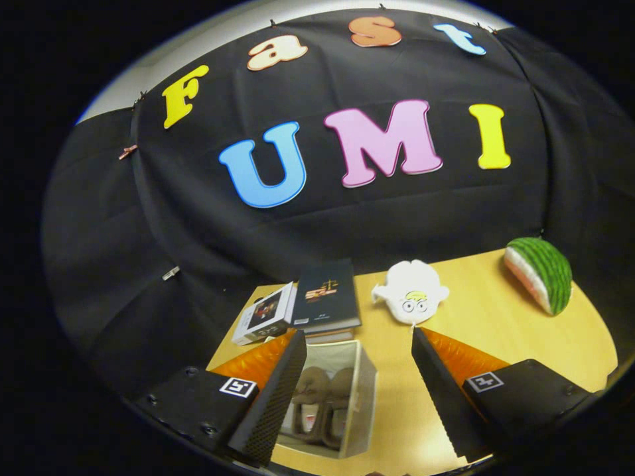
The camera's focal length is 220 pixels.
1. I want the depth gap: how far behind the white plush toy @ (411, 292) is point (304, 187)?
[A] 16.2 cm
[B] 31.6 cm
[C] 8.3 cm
B
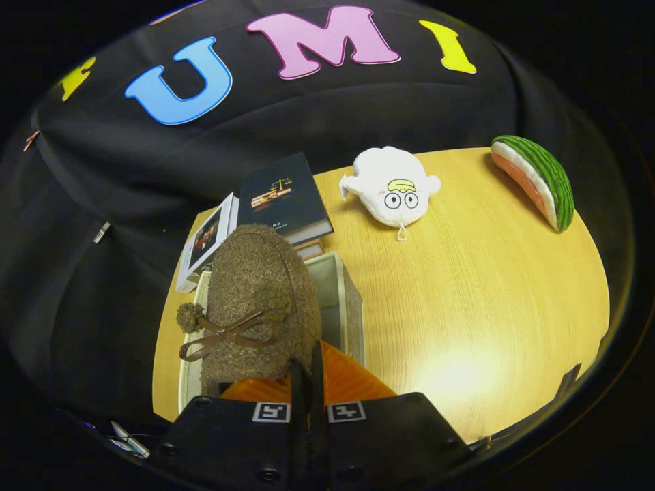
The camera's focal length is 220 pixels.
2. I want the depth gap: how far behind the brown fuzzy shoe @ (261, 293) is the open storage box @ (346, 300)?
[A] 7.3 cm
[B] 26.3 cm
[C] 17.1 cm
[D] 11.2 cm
A
